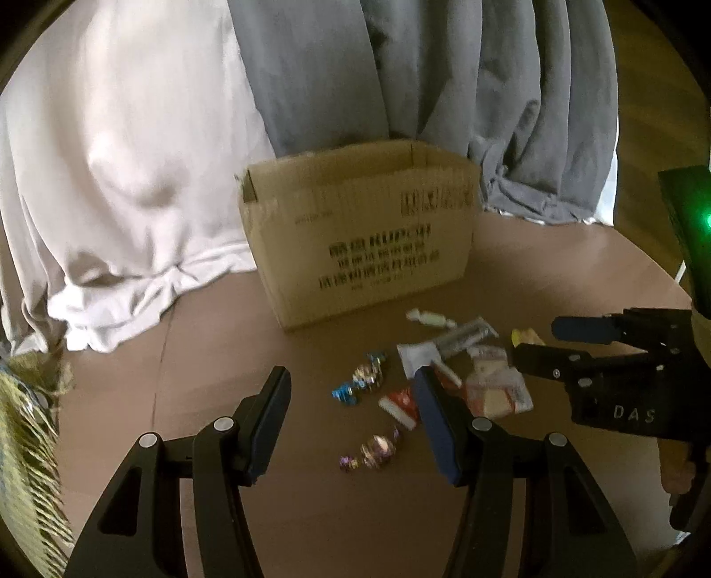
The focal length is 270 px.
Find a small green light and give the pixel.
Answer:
[708,220]

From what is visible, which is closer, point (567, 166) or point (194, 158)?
point (194, 158)

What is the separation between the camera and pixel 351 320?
0.967 feet

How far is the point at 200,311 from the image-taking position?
333 millimetres

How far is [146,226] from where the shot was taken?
314 millimetres

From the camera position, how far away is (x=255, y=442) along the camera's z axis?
7.2 centimetres

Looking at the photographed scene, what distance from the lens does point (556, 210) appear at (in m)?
0.427

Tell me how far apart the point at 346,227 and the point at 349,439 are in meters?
0.175

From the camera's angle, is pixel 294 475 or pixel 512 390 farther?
pixel 512 390

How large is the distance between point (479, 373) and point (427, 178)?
0.575ft

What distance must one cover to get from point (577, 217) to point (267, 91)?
2.072ft

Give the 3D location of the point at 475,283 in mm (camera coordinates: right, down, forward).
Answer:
(155, -23, 319)

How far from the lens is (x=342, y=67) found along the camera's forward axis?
23.5 centimetres

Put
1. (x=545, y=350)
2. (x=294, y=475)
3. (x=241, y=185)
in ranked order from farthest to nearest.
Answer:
1. (x=241, y=185)
2. (x=294, y=475)
3. (x=545, y=350)

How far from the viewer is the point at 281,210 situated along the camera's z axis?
0.655 feet

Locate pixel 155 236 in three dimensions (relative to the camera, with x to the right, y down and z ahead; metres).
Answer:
(-0.303, -0.102, 0.334)

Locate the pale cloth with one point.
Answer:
(125, 146)

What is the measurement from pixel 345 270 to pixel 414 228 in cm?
7.8

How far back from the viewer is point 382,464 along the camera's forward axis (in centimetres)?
18.0
